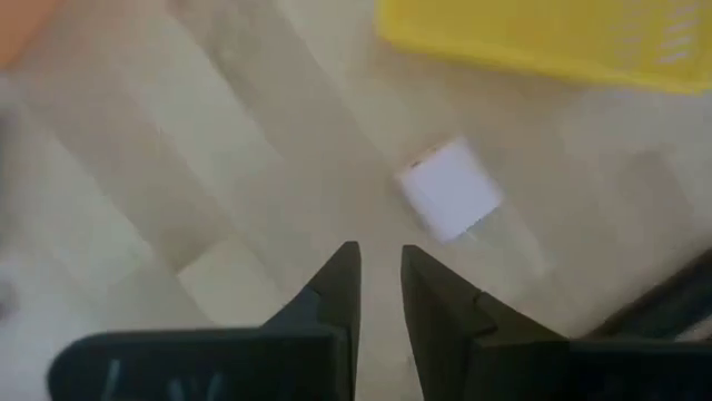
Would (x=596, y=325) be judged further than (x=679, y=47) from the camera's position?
Yes

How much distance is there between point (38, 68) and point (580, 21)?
0.30m

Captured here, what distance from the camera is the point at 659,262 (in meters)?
0.23

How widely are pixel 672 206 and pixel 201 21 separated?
0.997 ft

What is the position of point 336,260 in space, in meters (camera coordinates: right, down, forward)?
(-0.005, 0.015, 0.088)

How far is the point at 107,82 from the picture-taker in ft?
0.64

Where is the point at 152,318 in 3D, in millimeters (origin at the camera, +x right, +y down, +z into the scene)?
(-120, 70, 213)

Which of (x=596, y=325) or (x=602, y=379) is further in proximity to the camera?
(x=596, y=325)

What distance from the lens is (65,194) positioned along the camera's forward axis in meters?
0.20

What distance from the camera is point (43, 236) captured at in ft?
0.66

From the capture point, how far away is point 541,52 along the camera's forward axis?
207mm

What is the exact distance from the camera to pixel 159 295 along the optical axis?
0.695 ft

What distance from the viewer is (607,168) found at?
8.73 inches

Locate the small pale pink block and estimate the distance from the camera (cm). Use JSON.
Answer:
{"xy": [452, 201], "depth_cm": 19.4}

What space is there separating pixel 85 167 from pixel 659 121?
33.8 cm

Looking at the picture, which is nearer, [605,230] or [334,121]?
[334,121]

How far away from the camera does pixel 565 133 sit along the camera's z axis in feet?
0.71

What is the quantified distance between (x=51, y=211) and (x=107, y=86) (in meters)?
0.08
